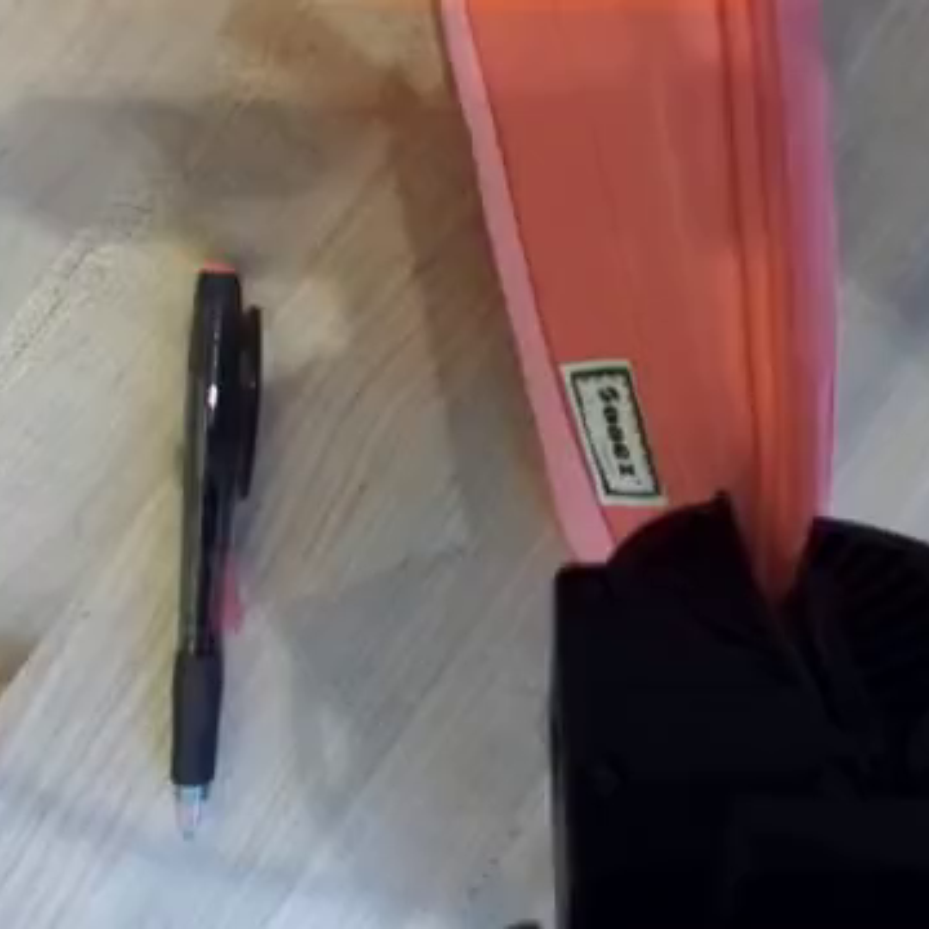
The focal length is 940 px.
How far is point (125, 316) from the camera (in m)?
0.225
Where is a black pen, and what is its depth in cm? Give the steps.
Location: (215, 548)
Endpoints: (203, 801), (229, 270)
Span in pixels = sqrt((229 - 203)^2 + (801 - 270)^2) = 532 px
Physical span: about 13.3 cm
Depth = focal length * physical span / span in pixels = 940 * 13.3 / 532 = 23.5 cm
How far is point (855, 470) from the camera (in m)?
0.290
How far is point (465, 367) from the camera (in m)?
0.250
